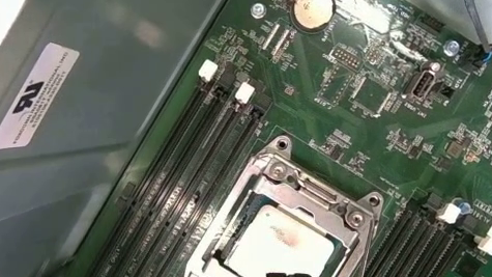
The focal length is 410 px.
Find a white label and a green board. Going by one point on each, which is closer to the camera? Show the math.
White label: pixel (22, 120), depth ~ 10.4 cm
Green board: pixel (468, 143), depth ~ 21.1 cm
Comparison: 10.4 < 21.1
Closer to the camera: white label
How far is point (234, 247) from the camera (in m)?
0.208
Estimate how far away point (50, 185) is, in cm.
14.4
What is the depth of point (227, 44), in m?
0.212
